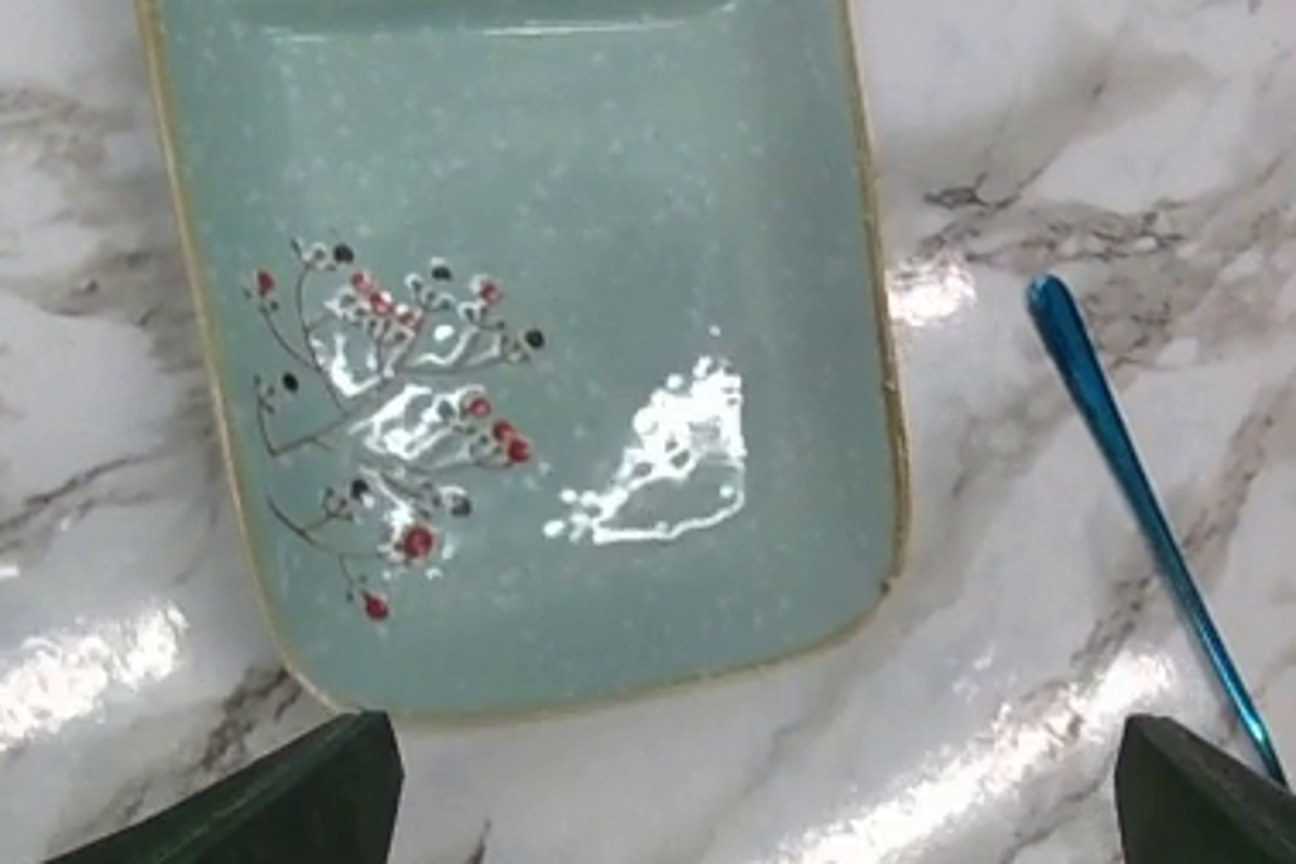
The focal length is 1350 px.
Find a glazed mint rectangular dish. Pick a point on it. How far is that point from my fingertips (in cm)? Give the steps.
Where the fingertips would meet: pixel (753, 745), depth: about 14.9 cm
Glazed mint rectangular dish: pixel (495, 8), depth: about 27.2 cm
Forward = object depth - fingertip depth = 27.2 - 14.9 = 12.3 cm
Right of the fingertips: about -5.8 cm
Down from the fingertips: about -13.4 cm
Total distance = sqrt(forward^2 + right^2 + down^2) = sqrt(12.3^2 + (-5.8)^2 + (-13.4)^2) = 19.1 cm
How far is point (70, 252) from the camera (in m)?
0.259
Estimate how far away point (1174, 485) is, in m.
0.345
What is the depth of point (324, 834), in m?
0.127
